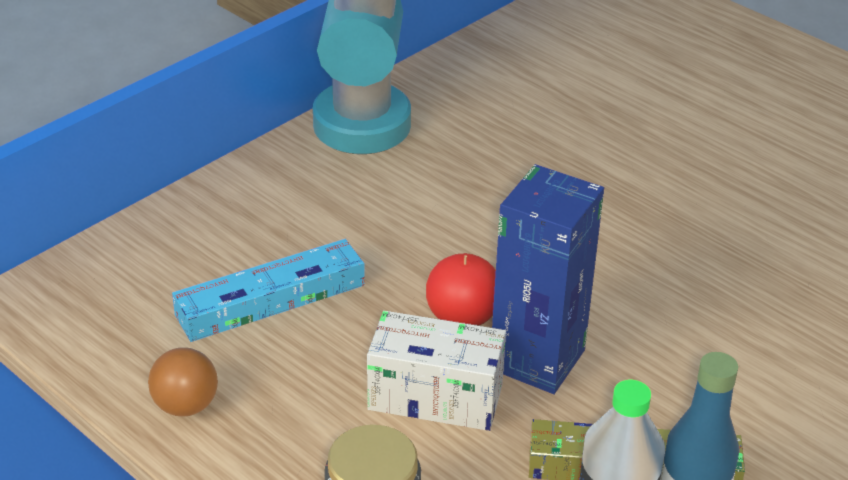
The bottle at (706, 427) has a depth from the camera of 1.2 meters.
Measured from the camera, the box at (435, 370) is 1.4 meters away.
